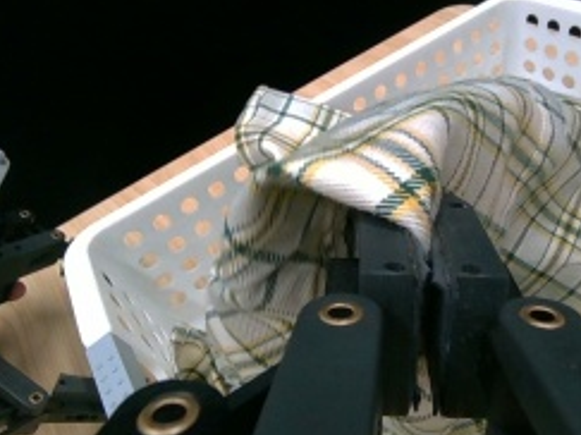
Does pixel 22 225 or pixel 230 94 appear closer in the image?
pixel 22 225

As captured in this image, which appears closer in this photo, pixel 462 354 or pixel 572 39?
pixel 462 354

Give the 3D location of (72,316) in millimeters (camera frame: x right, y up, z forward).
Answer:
(-128, -59, 334)

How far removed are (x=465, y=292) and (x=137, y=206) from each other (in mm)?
200

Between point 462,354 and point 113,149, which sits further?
point 113,149

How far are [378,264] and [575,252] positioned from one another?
0.14 metres

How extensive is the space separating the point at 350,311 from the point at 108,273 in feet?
0.64

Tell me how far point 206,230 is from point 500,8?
216 mm

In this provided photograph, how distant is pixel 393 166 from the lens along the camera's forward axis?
10.2 centimetres

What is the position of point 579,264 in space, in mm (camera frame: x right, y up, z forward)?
(113, -19, 190)

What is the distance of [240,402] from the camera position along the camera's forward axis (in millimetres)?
68

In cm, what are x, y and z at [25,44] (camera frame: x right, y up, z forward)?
(-43.1, 28.7, 90.8)

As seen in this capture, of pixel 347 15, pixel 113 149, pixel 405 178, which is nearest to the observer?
pixel 405 178

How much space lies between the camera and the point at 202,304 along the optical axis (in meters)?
0.29

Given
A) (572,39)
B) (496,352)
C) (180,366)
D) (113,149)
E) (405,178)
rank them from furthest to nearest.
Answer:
1. (113,149)
2. (572,39)
3. (180,366)
4. (405,178)
5. (496,352)

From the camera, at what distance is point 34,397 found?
0.781 ft

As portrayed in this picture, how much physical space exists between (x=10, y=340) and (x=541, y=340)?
0.34 m

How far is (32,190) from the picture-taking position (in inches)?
41.31

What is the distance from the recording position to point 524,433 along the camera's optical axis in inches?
2.58

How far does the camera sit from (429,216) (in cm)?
9.5

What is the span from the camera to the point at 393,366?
3.18 inches

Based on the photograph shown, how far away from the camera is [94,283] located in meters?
0.22

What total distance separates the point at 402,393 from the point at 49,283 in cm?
32.8
